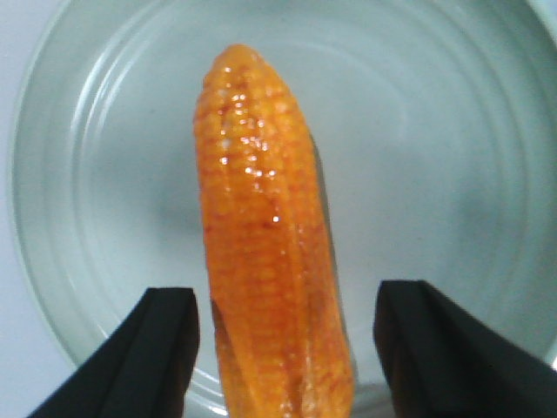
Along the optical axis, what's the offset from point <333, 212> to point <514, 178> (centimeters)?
-2.3 centimeters
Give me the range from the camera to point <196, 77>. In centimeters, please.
16.1 centimeters
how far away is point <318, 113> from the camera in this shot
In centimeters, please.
15.1 centimeters
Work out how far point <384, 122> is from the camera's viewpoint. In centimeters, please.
14.6 centimeters
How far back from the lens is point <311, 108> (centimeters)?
15.2 centimeters
